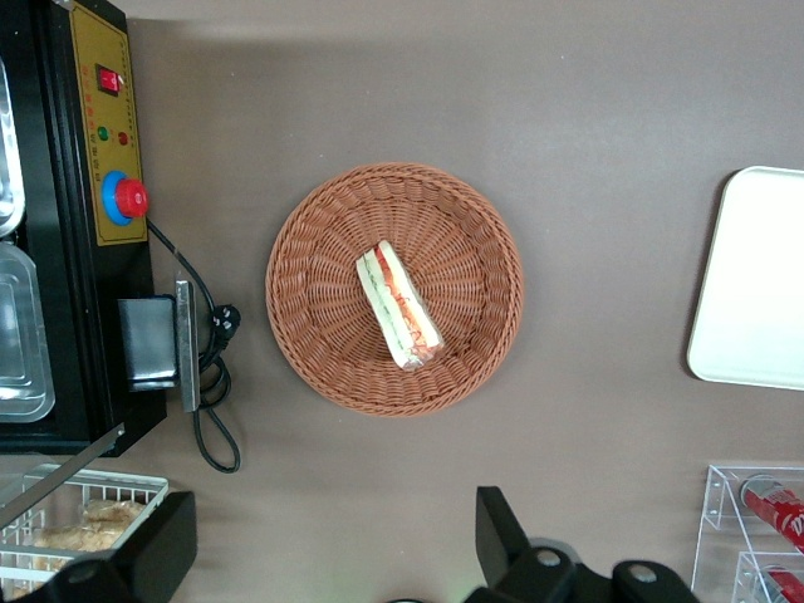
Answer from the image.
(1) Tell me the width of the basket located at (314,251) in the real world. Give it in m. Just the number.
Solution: 0.29
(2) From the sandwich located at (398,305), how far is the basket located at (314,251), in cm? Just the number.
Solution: 12
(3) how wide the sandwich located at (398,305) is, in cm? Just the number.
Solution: 5
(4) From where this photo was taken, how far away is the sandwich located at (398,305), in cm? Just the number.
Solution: 55
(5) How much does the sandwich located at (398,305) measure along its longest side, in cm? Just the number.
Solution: 15
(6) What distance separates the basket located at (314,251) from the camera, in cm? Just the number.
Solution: 58
